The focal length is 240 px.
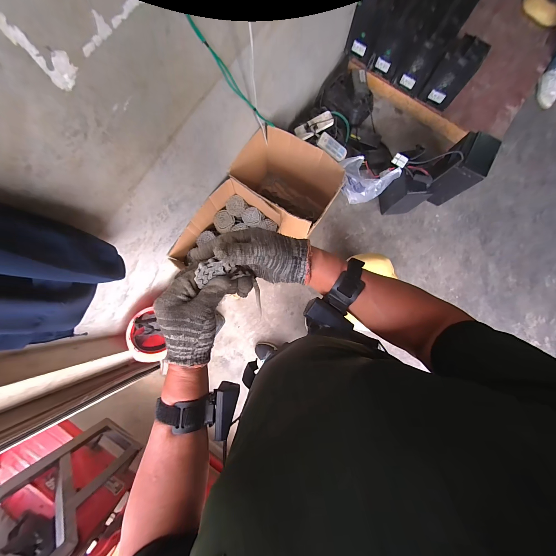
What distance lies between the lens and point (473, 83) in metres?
1.388

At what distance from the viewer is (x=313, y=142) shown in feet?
4.337

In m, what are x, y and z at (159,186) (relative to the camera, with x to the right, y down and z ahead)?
(-0.373, -0.289, 0.745)

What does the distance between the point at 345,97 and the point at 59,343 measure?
1.762 m

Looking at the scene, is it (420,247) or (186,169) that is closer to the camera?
(186,169)

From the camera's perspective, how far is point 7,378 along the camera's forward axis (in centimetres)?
58.5

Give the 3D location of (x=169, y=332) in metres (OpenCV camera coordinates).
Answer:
(-0.135, 0.067, 0.294)

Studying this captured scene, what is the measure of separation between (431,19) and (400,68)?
0.645 ft

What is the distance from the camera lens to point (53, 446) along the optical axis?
1142 mm

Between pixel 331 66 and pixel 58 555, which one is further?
pixel 331 66

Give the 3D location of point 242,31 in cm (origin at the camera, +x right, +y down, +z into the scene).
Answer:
(-10.0, -69.4, 66.7)

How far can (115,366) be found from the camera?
93.5 centimetres

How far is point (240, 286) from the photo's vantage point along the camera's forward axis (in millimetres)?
347

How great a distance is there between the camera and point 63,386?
74.7cm

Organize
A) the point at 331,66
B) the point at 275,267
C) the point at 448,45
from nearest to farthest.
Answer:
the point at 275,267 → the point at 448,45 → the point at 331,66

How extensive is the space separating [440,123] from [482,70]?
360 mm

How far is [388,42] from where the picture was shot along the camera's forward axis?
48.91 inches

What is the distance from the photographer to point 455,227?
1385mm

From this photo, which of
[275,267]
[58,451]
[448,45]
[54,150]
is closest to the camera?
[275,267]

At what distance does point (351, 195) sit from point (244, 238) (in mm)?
1186

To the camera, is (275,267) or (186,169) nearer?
(275,267)

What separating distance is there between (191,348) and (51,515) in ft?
3.592

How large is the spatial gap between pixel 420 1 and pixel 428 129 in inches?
22.60
